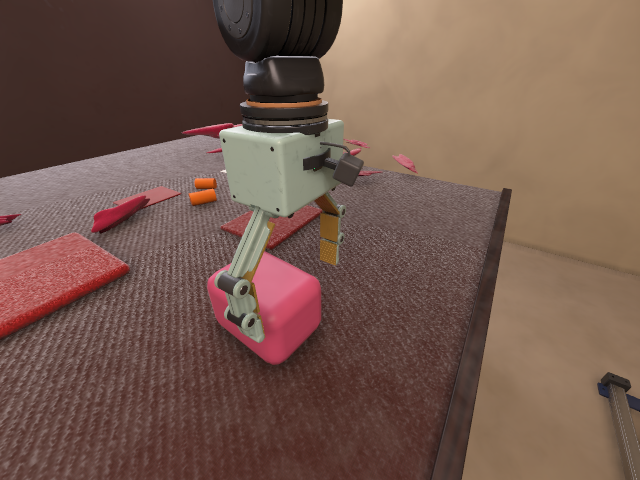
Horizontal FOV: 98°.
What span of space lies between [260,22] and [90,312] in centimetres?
61.2

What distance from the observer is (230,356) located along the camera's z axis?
0.467 metres

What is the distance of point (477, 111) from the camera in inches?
74.34

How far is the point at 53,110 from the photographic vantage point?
1609 millimetres

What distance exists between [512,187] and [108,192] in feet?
7.748

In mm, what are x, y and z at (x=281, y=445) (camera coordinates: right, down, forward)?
(-50, 265, 359)

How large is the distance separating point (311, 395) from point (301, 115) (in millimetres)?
379

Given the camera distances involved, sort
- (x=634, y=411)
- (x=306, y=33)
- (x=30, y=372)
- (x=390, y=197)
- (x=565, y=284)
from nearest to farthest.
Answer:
1. (x=306, y=33)
2. (x=30, y=372)
3. (x=390, y=197)
4. (x=634, y=411)
5. (x=565, y=284)

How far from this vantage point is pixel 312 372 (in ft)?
1.454

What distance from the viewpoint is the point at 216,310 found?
0.477 metres

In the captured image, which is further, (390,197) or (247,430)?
(390,197)

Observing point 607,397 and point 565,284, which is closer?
point 607,397

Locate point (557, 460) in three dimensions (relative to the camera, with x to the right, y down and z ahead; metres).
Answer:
(0.833, 0.773, 0.977)

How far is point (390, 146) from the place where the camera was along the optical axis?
2318mm

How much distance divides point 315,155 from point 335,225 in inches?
6.79

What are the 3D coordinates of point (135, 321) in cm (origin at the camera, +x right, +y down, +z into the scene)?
(-35.1, 15.5, 52.9)

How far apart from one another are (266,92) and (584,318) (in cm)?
203.5

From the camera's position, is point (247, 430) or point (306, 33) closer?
point (306, 33)

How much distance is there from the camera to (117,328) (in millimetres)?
515

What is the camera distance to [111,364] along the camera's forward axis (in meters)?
0.454

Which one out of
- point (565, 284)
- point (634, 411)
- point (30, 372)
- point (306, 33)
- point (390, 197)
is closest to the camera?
point (306, 33)

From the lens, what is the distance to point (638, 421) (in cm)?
108.3

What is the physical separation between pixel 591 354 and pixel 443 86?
1774mm
